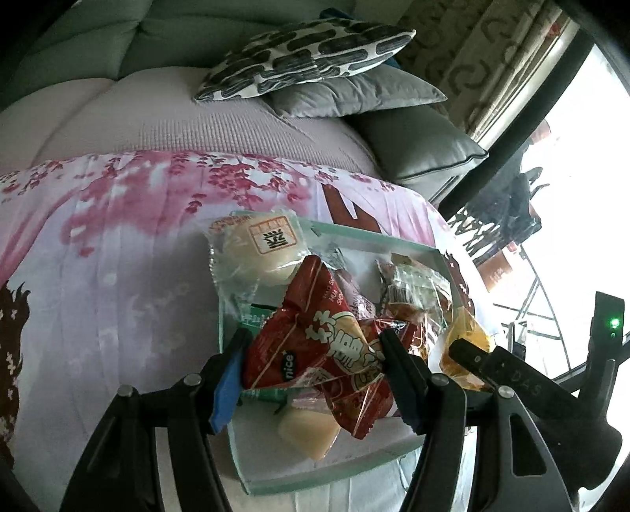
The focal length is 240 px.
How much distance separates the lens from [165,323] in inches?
6.28

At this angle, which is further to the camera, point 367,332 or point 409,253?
point 409,253

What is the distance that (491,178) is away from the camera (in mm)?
759

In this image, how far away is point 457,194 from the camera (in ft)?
2.888

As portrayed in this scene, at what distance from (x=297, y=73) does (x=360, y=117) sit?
22.4 cm

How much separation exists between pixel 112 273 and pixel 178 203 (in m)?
0.103

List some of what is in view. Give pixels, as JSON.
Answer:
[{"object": "window", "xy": [582, 166]}]

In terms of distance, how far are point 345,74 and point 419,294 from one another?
441 millimetres

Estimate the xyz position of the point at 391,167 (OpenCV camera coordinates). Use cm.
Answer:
(16.8, -22.3, 47.0)

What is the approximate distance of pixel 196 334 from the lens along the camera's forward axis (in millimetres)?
167

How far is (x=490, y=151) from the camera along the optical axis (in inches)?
27.54

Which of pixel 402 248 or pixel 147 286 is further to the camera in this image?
pixel 402 248

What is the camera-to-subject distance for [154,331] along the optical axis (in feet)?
0.500

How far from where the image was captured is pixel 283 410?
5.81 inches

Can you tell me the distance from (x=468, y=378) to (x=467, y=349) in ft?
0.077

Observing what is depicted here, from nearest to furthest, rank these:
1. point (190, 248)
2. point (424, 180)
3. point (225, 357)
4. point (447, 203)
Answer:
1. point (225, 357)
2. point (190, 248)
3. point (424, 180)
4. point (447, 203)

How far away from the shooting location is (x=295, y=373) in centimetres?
9.0

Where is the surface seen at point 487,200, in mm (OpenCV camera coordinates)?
(904, -368, 987)
